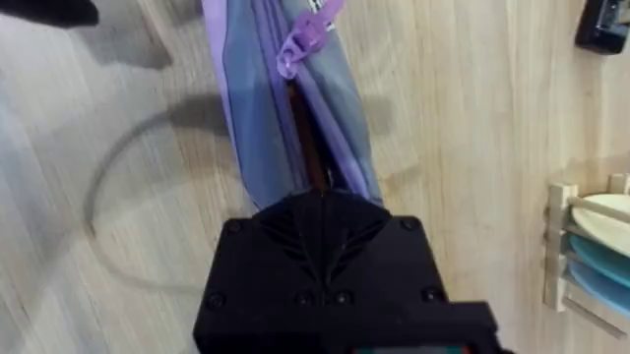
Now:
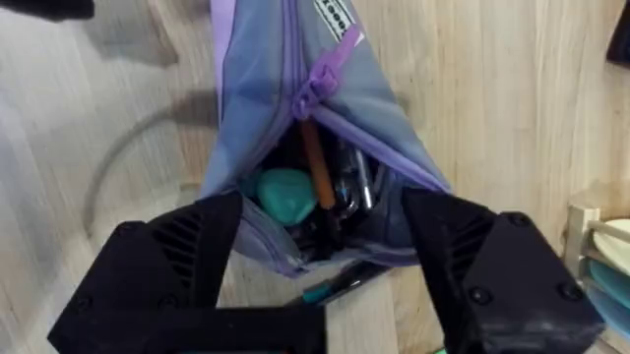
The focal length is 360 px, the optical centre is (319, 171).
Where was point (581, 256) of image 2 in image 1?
[562, 231]
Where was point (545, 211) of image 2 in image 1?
[527, 190]
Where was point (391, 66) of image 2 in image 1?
[373, 59]
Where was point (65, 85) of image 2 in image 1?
[65, 90]
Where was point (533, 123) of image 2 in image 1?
[510, 107]
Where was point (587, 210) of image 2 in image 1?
[565, 187]
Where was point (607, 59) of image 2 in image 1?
[576, 43]
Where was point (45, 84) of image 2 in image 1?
[46, 90]
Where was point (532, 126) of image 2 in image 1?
[509, 110]
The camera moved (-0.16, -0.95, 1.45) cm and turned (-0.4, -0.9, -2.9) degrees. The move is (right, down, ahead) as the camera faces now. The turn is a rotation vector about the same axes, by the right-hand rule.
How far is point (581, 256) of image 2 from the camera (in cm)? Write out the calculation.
Match in image 1: (562, 231)
Lens distortion: small
With the camera's turn undone = (562, 231) rotated by (0.4, 0.9, 2.9) degrees = (567, 242)
Parallax in x = 567 - 581 = -14 px
Pixels from centre = 567 - 319 = 248 px
Depth = (focal length * move right - pixels from centre * move ahead) / parallax = (360 * (-0.16) - 248 * 1.45) / (-14) = (-57.6 - 359.6) / (-14) = -417.2 / (-14) = 29.8 cm
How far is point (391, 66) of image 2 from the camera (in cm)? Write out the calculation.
Match in image 1: (373, 59)
Lens distortion: small
With the camera's turn undone = (373, 59) rotated by (0.4, 0.9, 2.9) degrees = (385, 59)
Parallax in y = 59 - 66 = -7 px, too small to triangulate
Depth by eye ≈ 26.1 cm
